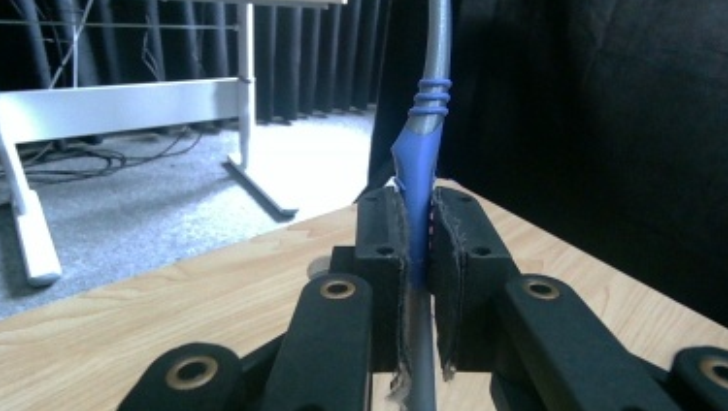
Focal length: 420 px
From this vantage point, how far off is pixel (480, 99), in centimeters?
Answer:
146.4 centimeters
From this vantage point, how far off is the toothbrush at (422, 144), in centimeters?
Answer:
10.5 centimeters
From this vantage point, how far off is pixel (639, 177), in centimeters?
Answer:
109.2 centimeters
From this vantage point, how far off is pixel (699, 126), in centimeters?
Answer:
96.9 centimeters
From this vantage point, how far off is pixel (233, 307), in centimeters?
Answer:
32.4 centimeters
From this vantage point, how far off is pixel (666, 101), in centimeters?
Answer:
101.4 centimeters
